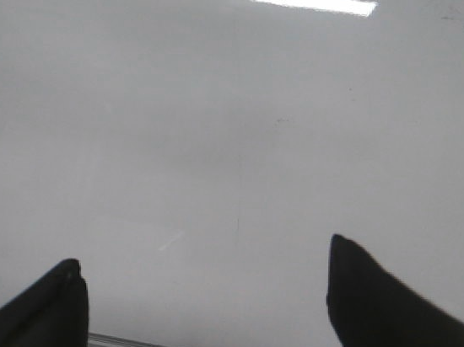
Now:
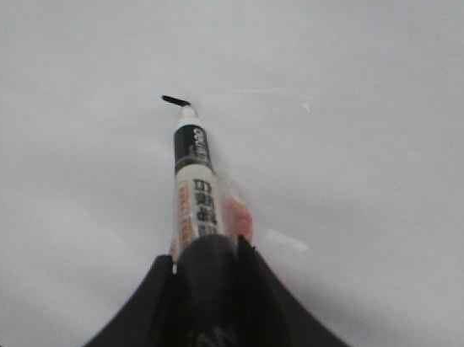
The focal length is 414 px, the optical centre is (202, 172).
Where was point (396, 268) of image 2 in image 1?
[163, 55]
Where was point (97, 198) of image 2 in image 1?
out of view
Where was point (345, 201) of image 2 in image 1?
[124, 17]
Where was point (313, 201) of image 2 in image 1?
[107, 23]
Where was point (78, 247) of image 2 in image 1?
out of view
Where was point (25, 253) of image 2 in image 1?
out of view
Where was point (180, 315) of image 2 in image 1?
on the gripper
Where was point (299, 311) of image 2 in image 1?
on the gripper
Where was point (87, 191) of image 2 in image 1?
out of view
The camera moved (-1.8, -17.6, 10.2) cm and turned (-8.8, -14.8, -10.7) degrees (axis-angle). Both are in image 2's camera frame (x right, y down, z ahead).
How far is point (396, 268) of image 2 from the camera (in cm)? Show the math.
Same point in image 1: (163, 55)
Lens distortion: small
Without the rotation = (163, 55) rotated by (8.8, 14.8, 10.7) degrees = (302, -15)
Disparity in y = -15 − 268 = -283 px
Pixels from centre = -15 − 172 = -187 px
Depth = (focal length × move down − pixels from centre × move ahead) / disparity = (414 × (-17.6) − (-187) × 10.2) / (-283) = (-7286.4 − (-1907.4)) / (-283) = -5379 / (-283) = 19.0 cm
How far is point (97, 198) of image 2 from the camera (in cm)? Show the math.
Same point in image 1: out of view, so can't triangulate
Estimated depth ≈ 25.5 cm
